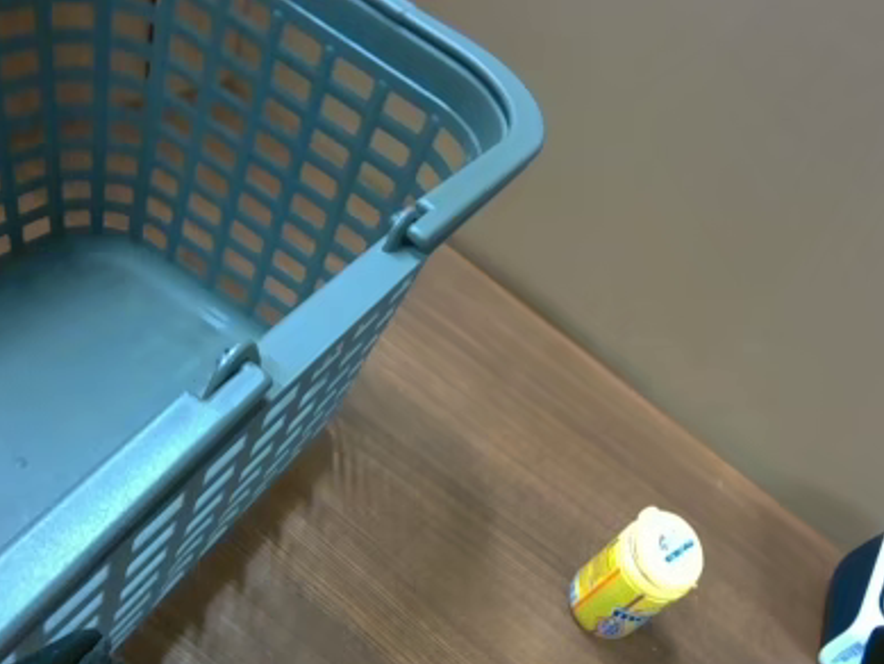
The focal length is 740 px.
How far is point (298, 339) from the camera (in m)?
0.22
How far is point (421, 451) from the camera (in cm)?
57.0
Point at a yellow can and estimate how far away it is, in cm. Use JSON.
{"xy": [641, 574], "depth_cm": 47.1}
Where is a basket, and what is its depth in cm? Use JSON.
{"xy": [117, 198], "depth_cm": 51.0}
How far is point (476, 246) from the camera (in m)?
0.75
